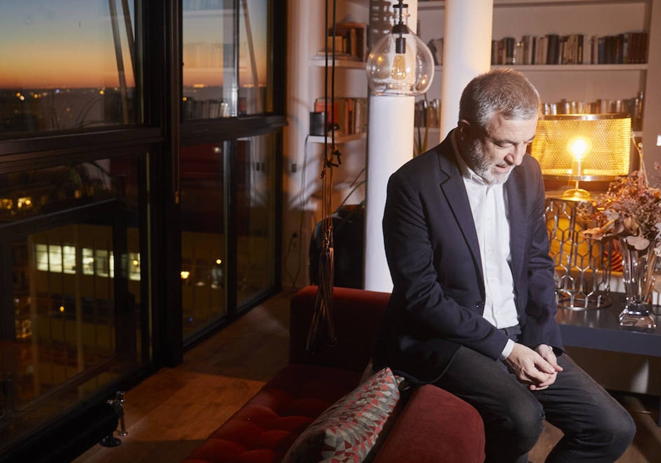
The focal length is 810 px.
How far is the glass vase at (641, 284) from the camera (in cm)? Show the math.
Edge pixels: (623, 239), (622, 326)
Physical size ≈ 36.2 cm
Size in the image = √((623 − 622)² + (326 − 239)²) = 87 px
Depth = focal length × physical size / size in the image = 810 × 36.2 / 87 = 337.0 cm
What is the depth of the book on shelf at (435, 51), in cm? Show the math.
Edge pixels: (435, 38), (436, 65)
Physical size ≈ 23.1 cm
Size in the image = √((436 − 435)² + (65 − 38)²) = 27 px
Depth = focal length × physical size / size in the image = 810 × 23.1 / 27 = 693.0 cm
